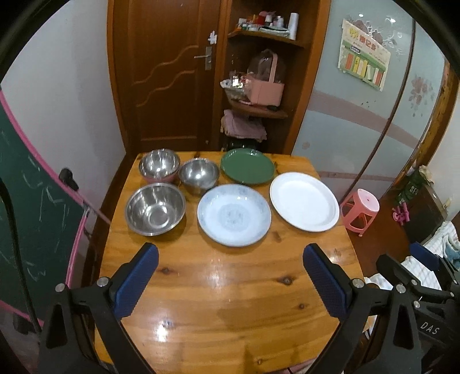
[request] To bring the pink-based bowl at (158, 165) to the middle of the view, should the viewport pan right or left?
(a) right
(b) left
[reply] b
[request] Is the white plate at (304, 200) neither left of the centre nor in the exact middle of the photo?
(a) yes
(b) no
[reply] a
